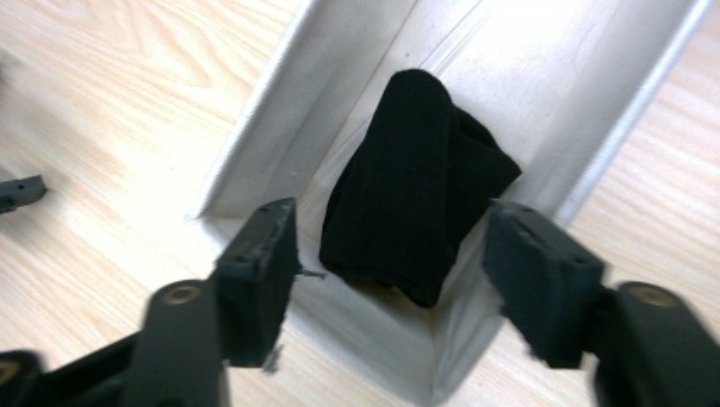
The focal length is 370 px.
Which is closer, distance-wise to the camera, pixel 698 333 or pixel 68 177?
pixel 698 333

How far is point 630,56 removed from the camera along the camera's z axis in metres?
0.121

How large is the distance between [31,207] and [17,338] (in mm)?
88

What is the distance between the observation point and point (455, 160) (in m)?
0.164

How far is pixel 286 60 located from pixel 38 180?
0.212 meters

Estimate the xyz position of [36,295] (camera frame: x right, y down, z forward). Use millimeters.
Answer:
(-216, 62, 246)

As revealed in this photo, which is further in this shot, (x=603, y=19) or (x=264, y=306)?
(x=603, y=19)

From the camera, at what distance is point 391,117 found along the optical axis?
0.148 metres

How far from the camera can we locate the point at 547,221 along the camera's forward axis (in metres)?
0.084

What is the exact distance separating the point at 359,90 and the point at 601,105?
0.118 meters

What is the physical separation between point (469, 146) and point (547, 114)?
0.205 ft

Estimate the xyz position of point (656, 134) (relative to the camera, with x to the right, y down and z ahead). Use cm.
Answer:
(15.8, -3.7, 19.3)

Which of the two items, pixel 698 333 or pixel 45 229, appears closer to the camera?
pixel 698 333

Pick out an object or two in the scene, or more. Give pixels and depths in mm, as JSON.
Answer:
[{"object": "box", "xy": [255, 144], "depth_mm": 130}, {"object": "folded black cloth", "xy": [416, 204], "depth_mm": 141}]

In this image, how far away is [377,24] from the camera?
0.177 m

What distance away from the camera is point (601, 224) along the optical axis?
19.5 cm

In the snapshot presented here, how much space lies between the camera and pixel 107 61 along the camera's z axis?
0.248 meters

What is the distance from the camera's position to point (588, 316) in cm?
6.9
